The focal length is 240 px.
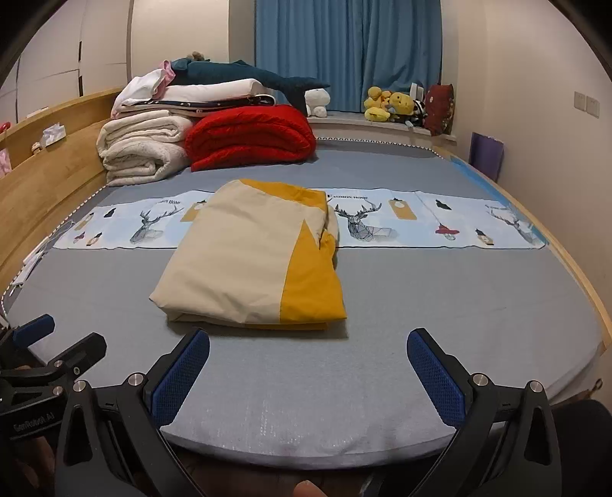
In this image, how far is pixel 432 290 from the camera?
1.329 ft

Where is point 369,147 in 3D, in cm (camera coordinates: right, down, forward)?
(36.4, -65.2, 124.0)

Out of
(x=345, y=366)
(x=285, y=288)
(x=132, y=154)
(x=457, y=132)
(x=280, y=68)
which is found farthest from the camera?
(x=280, y=68)

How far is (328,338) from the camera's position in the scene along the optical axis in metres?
0.338

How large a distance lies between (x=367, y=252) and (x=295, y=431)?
0.374 m

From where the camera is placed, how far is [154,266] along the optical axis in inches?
18.25

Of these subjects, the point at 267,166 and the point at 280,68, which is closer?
the point at 267,166

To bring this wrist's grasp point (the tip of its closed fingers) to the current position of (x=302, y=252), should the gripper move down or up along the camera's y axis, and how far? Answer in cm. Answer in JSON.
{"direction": "up", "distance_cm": 4.9}

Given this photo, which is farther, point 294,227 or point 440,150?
point 440,150

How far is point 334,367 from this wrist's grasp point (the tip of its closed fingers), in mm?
209

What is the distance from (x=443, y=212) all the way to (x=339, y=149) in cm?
73.5

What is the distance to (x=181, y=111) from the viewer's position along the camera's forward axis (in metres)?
0.858

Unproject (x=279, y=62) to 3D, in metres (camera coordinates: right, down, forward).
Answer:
(-0.239, -1.714, 1.519)

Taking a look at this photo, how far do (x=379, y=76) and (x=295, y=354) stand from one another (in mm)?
2204

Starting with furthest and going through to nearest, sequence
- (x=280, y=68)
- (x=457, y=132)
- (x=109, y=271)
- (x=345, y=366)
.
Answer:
1. (x=280, y=68)
2. (x=457, y=132)
3. (x=109, y=271)
4. (x=345, y=366)

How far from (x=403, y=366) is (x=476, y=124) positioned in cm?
155.7

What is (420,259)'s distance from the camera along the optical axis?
476mm

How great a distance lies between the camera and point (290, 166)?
0.947 meters

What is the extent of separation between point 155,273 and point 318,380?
406 millimetres

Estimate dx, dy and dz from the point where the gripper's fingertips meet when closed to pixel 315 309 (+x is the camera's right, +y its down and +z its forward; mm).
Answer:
(11, 34, 197)

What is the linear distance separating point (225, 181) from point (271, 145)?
0.263m

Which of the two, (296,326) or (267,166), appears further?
(267,166)

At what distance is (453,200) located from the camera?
2.359ft

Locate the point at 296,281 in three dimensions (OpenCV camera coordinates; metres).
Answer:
(-0.016, 0.033, 0.362)

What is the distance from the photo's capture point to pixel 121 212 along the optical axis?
70.1 centimetres

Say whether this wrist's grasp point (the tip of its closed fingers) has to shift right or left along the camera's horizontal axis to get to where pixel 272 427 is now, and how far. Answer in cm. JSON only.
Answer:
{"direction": "left", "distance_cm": 4.3}

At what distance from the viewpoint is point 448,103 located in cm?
107.8
